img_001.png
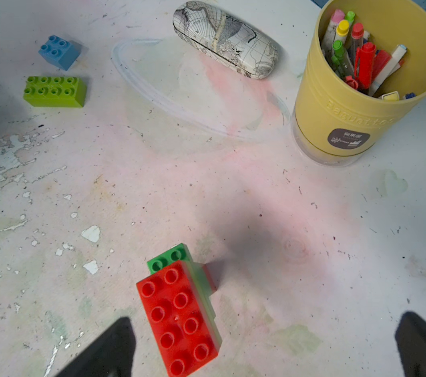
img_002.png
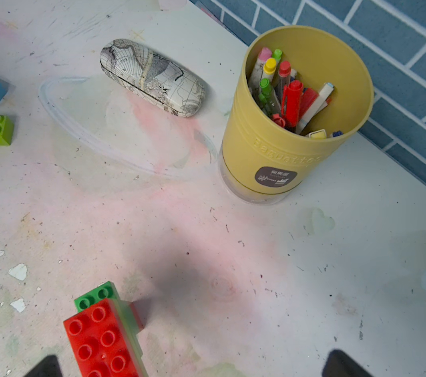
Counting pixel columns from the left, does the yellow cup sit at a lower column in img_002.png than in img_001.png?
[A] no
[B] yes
B
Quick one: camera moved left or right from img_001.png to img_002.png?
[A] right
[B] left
A
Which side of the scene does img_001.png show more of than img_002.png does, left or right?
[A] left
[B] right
A
